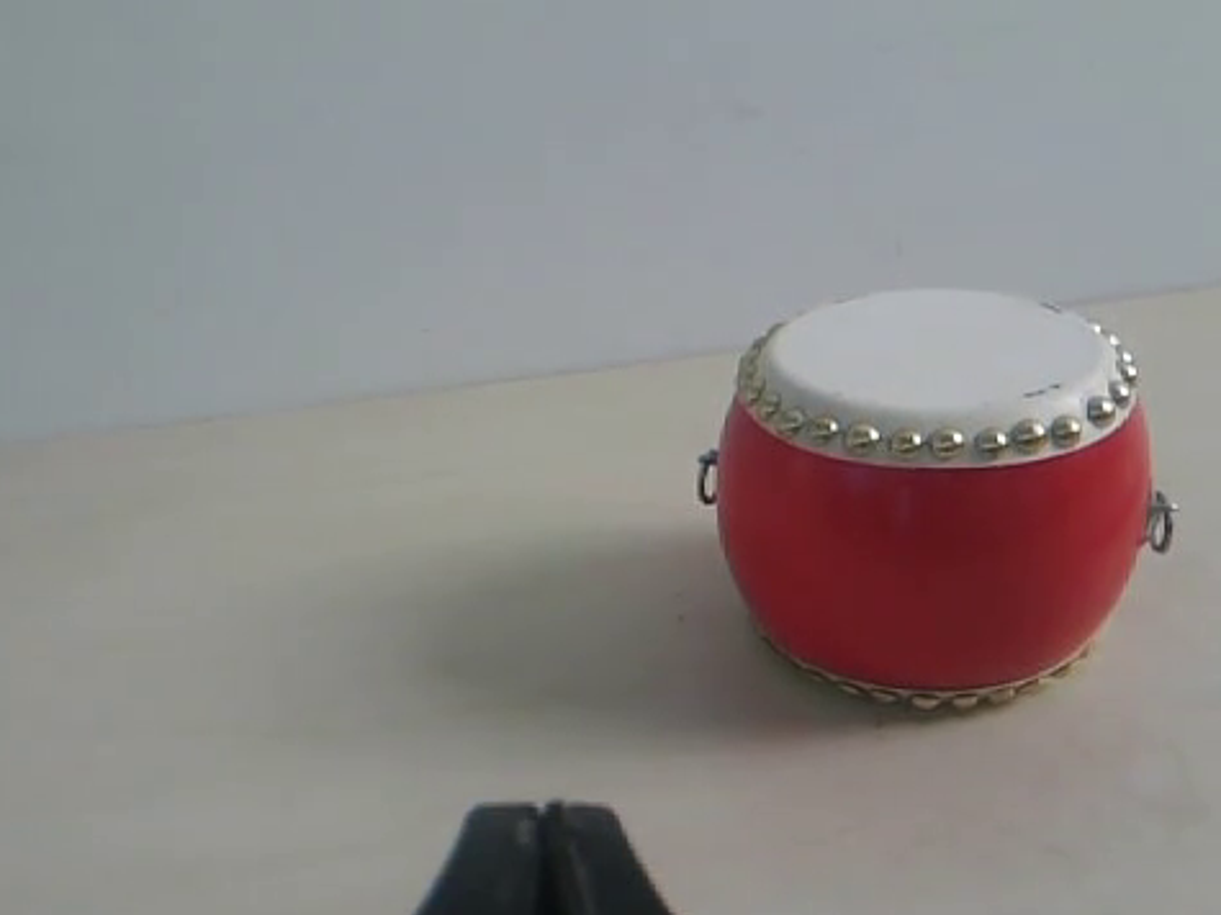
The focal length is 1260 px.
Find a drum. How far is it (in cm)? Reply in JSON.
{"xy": [924, 476], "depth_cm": 36.6}
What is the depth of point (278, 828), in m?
0.403
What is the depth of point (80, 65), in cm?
58.6
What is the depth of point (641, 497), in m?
0.561
